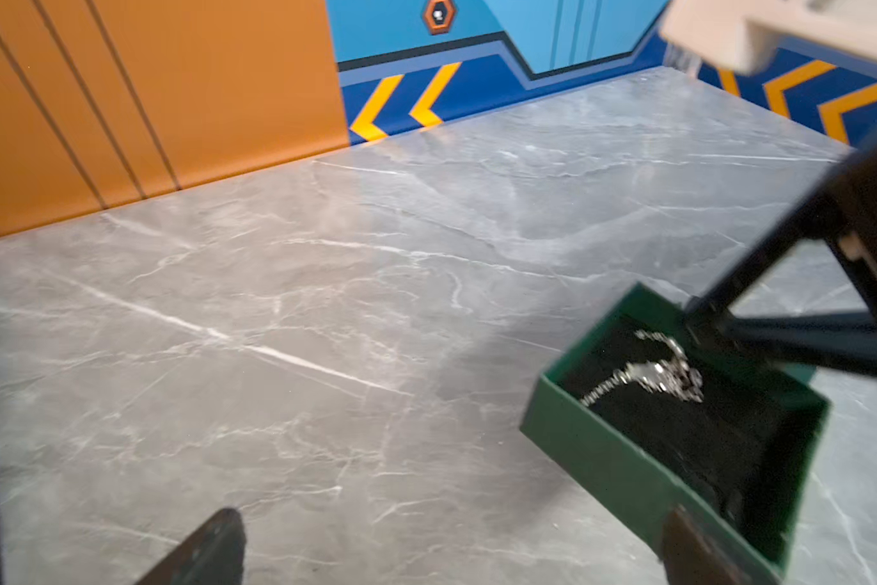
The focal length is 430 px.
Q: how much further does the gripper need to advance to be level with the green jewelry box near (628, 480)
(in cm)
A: Around 4.0 centimeters
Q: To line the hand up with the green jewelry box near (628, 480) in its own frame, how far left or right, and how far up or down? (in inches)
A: Right: 2.3 inches / down: 1.3 inches
